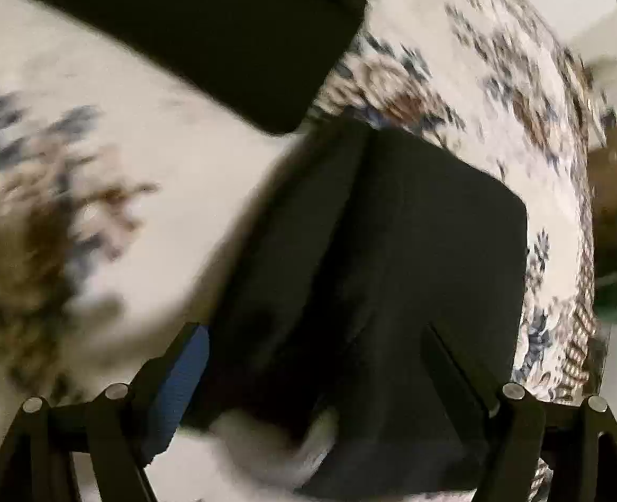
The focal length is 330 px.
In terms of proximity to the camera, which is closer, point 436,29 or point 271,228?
point 271,228

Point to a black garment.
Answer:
(390, 290)

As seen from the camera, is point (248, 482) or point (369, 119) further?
point (369, 119)

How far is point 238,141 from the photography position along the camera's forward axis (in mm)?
244

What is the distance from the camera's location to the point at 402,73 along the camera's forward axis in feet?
1.089

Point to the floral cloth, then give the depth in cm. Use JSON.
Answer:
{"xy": [45, 172], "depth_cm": 17.4}

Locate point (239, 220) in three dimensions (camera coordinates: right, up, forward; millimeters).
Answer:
(-51, 22, 238)

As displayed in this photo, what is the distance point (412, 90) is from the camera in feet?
1.094

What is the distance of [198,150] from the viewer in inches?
9.03

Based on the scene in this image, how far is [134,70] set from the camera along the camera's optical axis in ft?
0.686

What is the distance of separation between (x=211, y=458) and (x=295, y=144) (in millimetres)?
262

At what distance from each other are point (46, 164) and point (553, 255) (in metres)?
0.673

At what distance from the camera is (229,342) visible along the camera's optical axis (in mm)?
204

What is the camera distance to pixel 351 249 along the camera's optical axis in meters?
0.235

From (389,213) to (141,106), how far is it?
8.38 inches

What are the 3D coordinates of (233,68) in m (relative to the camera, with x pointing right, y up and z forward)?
(-0.064, 0.154, 0.240)

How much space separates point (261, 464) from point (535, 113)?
752 millimetres

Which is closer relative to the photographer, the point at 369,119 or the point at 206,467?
the point at 206,467

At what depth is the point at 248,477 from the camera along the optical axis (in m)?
0.213
